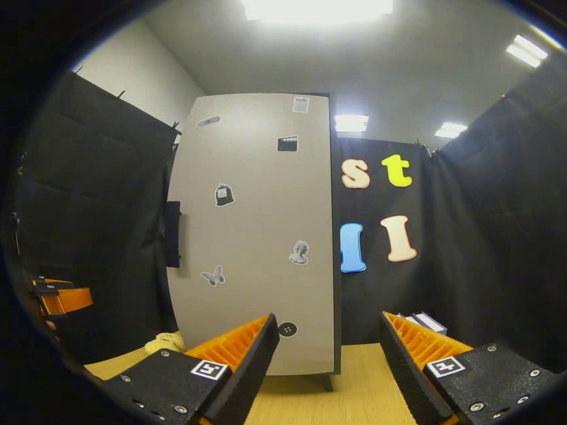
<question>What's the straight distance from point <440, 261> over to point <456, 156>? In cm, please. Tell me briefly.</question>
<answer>The estimated distance from point <456, 156> to point <440, 261> is 69.0 centimeters.</answer>
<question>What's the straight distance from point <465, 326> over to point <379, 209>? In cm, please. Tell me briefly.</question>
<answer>The estimated distance from point <379, 209> to point <465, 326> is 87.1 centimeters.</answer>
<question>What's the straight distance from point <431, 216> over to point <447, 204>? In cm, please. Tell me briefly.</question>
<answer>The estimated distance from point <447, 204> to point <431, 216> is 12.7 centimeters.</answer>
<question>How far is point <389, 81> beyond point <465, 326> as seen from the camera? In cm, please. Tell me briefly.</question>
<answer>With point <465, 326> set to zero depth, point <389, 81> sits at 122.6 centimeters.</answer>
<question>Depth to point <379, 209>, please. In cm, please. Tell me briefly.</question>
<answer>Point <379, 209> appears at a camera distance of 110.9 centimeters.</answer>
